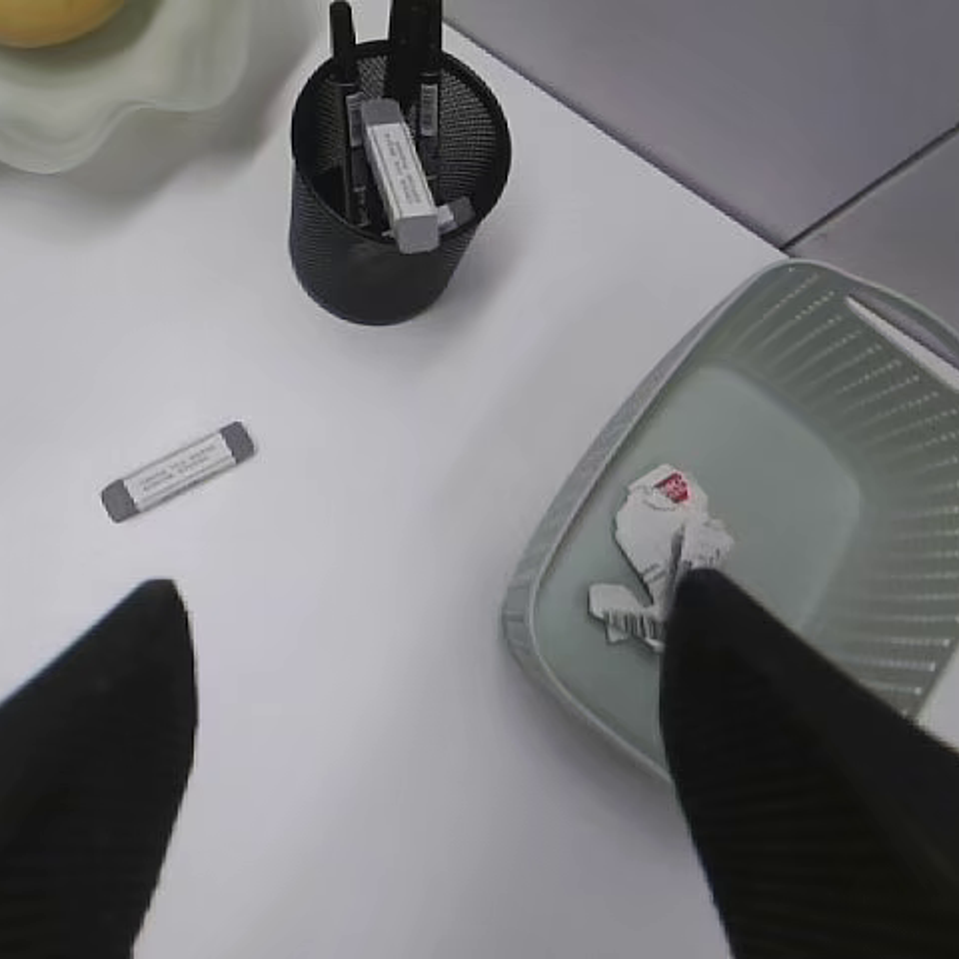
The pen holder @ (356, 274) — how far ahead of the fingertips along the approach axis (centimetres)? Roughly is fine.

28 centimeters

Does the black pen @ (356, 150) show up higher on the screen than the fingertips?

yes

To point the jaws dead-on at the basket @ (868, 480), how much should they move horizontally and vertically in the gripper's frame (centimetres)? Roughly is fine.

21 centimeters right, 13 centimeters down

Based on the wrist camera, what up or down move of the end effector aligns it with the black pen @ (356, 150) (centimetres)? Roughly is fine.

2 centimeters up

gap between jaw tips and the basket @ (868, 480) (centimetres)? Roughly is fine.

39 centimeters

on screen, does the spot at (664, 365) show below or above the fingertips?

above

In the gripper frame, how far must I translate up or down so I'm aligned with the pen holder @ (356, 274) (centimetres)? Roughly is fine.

3 centimeters down

